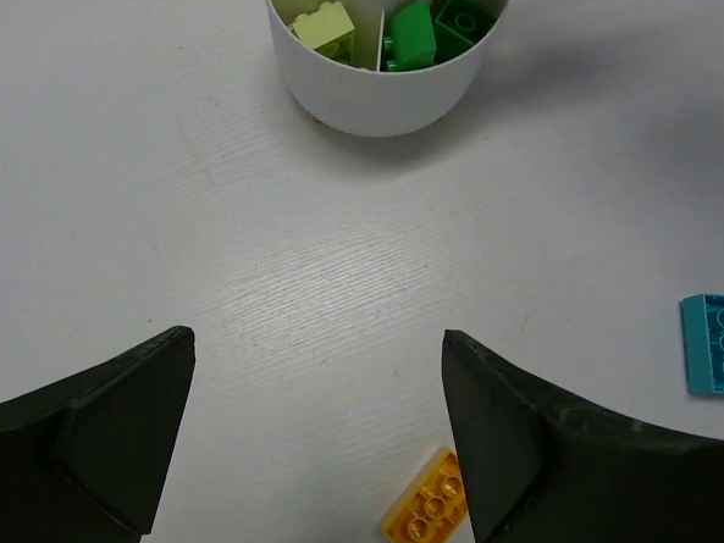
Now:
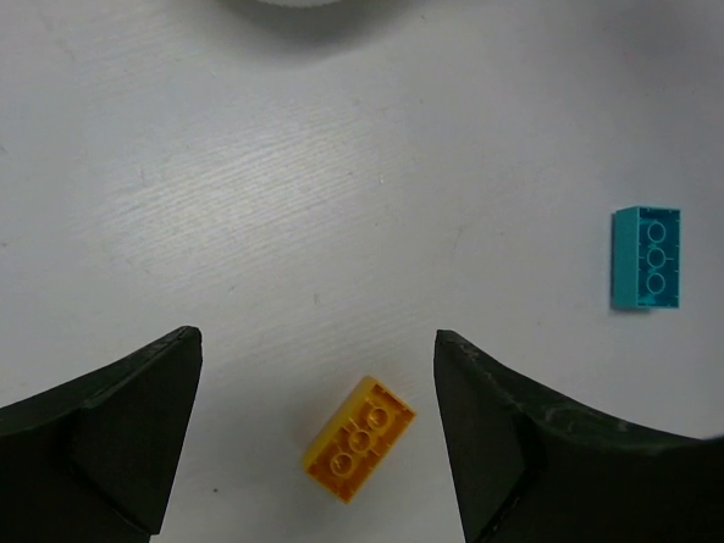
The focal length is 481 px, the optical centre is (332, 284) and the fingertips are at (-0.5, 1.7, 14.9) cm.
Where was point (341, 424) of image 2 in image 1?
[418, 489]
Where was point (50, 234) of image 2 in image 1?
[183, 314]
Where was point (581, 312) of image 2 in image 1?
[657, 398]
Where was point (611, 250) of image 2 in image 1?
[681, 337]
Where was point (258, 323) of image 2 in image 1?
[344, 394]
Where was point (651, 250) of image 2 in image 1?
[723, 336]
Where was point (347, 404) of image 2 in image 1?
[424, 471]
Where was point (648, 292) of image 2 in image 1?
out of view
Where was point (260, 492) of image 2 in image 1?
out of view
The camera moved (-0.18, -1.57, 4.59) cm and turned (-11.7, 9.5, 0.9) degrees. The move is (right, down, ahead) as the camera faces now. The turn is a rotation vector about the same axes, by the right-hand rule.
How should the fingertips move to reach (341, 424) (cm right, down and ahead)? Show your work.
Match in image 1: (418, 489)
Lens distortion: small
Corrected for the turn = (418, 489) rotated by (11.7, -9.5, -0.9) degrees = (337, 378)
Disparity in y = 378 − 424 = -46 px
Pixels from centre = 378 − 284 = 94 px
Depth = (focal length × move down − pixels from centre × move ahead) / disparity = (481 × (-1.57) − 94 × 4.59) / (-46) = (-755.17 − 431.46) / (-46) = -1186.63 / (-46) = 25.8 cm
Right of the camera = (x − centre x) × depth / focal length = (341 − 332) × 25.8 / 481 = 0.5 cm
Down from the camera = (y − centre y) × depth / focal length = (424 − 284) × 25.8 / 481 = 7.5 cm
From the fingertips = (right, down, depth) − fingertips = (0.5, 7.5, 25.8) − (-0.5, 1.7, 14.9) = (1.0, 5.8, 10.9) cm
Is that point where the fingertips would close? no
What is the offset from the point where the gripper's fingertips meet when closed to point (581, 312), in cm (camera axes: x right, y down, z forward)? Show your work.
Match in image 1: (657, 398)
Lens distortion: small
Corrected for the turn = (657, 398) rotated by (11.7, -9.5, -0.9) degrees = (546, 288)
Disparity in x = 546 − 581 = -35 px
Pixels from centre = 546 − 332 = 214 px
Depth = (focal length × move right − pixels from centre × move ahead) / disparity = (481 × (-0.18) − 214 × 4.59) / (-35) = (-86.58 − 982.26) / (-35) = -1068.84 / (-35) = 30.5 cm
Right of the camera ≈ 15.9 cm
Down from the camera ≈ 1.9 cm
From the fingertips = (right, down, depth) − fingertips = (15.9, 1.9, 30.5) − (-0.5, 1.7, 14.9) = (16.4, 0.2, 15.6) cm
Is that point where the fingertips would close? no
